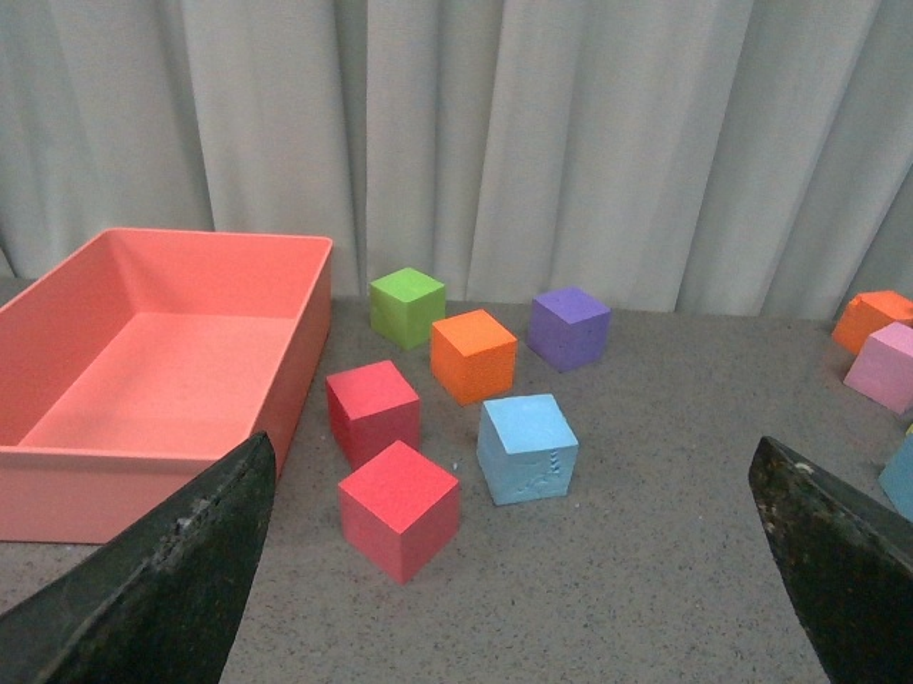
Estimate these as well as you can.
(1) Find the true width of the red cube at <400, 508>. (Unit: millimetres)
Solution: 85
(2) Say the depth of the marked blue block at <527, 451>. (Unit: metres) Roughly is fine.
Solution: 0.42
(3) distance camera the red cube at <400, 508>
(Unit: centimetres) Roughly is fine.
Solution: 37
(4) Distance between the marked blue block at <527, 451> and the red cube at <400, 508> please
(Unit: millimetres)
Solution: 106
